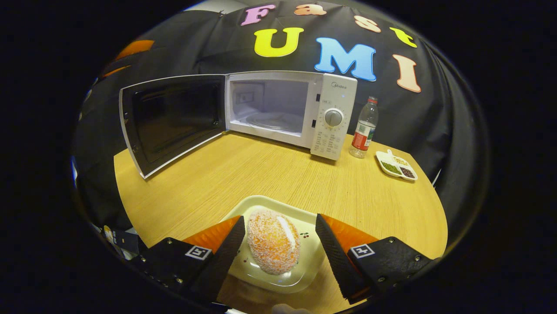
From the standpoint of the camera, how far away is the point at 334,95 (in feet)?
0.863

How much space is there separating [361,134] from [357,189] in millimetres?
204

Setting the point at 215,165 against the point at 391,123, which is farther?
the point at 391,123

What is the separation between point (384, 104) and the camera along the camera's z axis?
514 millimetres

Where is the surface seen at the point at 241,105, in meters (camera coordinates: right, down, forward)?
(-0.142, -0.233, 0.476)

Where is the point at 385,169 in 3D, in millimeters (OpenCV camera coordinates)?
(318, 31, 327)

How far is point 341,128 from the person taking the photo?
0.980 feet

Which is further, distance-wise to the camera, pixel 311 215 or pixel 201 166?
pixel 201 166

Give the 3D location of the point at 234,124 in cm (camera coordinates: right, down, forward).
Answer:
(-15.2, -13.9, 44.3)

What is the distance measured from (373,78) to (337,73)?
19.8 centimetres

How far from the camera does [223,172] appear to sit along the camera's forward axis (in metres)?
0.294

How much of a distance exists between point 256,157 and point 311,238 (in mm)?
253

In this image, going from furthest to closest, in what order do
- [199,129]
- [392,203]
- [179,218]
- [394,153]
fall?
[394,153]
[199,129]
[392,203]
[179,218]

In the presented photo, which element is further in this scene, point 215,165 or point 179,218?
point 215,165

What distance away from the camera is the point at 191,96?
28.0 centimetres

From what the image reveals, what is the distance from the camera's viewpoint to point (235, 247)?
0.101 meters

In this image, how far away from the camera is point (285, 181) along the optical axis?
28.8cm

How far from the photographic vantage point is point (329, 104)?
0.920 feet

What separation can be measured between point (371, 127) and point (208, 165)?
18.55 inches

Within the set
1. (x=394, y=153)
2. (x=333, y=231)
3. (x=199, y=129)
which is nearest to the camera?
(x=333, y=231)

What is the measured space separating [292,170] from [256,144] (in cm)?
16.2

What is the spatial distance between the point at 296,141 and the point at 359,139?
0.201 meters

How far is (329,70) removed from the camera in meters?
0.554
